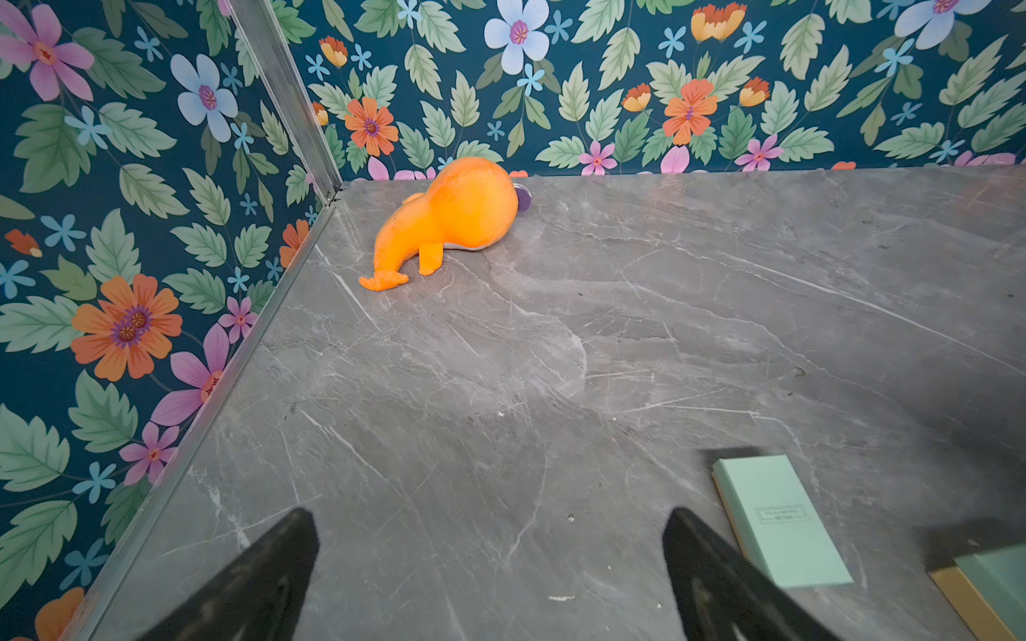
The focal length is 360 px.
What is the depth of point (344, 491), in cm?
31.8
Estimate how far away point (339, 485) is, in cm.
32.2
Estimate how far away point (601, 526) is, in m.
0.286
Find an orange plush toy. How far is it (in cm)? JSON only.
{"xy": [461, 217], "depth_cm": 43.8}
